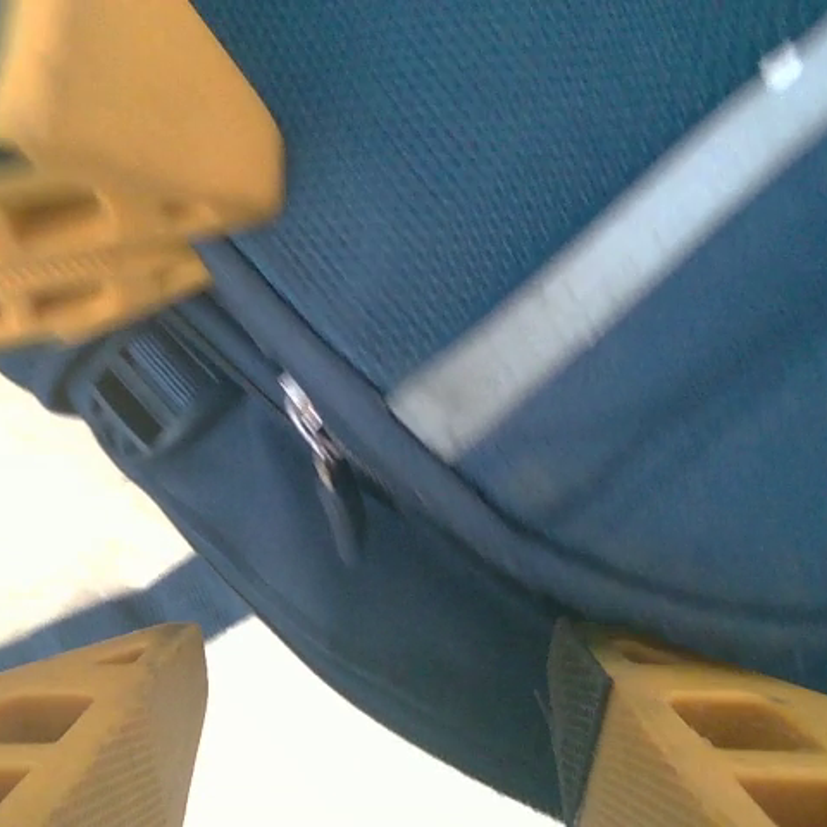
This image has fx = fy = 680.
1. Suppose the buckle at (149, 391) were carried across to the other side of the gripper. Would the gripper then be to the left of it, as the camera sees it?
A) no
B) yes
B)
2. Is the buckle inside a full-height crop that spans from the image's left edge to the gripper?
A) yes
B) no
A)
